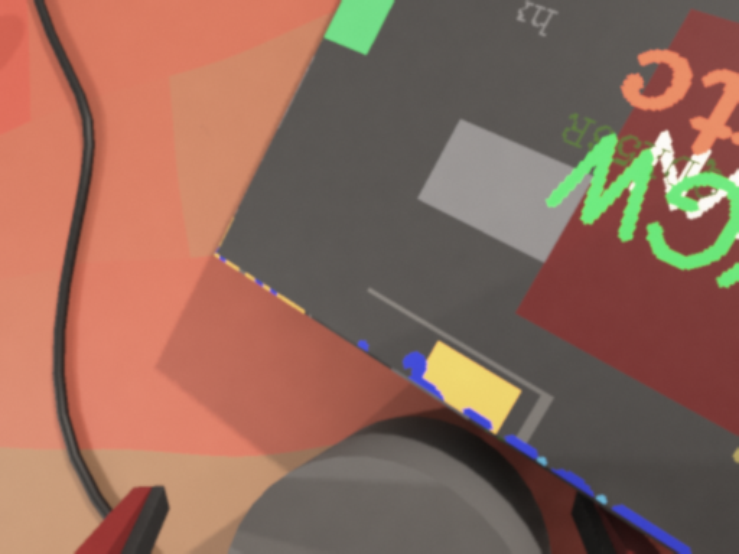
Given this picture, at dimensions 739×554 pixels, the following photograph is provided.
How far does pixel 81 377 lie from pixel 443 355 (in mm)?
125

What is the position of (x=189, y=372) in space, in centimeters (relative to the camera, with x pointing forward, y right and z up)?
(14.6, -5.2, -2.8)

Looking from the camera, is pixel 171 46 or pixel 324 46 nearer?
pixel 324 46

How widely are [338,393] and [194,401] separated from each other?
4.5 cm

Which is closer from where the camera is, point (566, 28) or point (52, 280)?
point (566, 28)

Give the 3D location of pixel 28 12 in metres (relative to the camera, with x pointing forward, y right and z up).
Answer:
(0.179, -0.121, 0.094)

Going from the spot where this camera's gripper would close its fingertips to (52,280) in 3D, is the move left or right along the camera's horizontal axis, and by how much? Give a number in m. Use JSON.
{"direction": "left", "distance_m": 0.104}

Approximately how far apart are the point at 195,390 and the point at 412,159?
9.3 centimetres

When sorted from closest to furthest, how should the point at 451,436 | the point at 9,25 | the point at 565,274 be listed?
the point at 565,274 < the point at 451,436 < the point at 9,25

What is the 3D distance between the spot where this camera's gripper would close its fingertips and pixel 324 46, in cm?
9.2

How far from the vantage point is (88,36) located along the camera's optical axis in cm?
16.8

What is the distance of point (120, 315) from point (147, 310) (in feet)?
0.04

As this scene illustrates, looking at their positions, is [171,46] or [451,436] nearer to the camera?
[451,436]

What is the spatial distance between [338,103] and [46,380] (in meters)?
0.14

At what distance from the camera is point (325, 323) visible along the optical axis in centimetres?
10.1

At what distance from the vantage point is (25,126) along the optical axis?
0.18m

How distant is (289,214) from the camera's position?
0.346ft

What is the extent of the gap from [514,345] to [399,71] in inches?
2.24

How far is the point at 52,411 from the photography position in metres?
0.16

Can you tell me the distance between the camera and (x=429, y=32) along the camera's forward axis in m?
0.10

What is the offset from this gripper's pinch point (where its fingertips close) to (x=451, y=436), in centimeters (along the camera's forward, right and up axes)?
(0.9, 1.7, 1.0)

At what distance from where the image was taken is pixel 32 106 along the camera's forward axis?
0.575ft

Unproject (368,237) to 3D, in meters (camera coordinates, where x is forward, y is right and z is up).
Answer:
(0.099, 0.000, 0.008)

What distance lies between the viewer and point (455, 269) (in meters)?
0.09

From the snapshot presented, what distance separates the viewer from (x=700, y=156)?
0.08 m

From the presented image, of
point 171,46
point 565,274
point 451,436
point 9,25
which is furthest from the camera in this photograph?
point 9,25
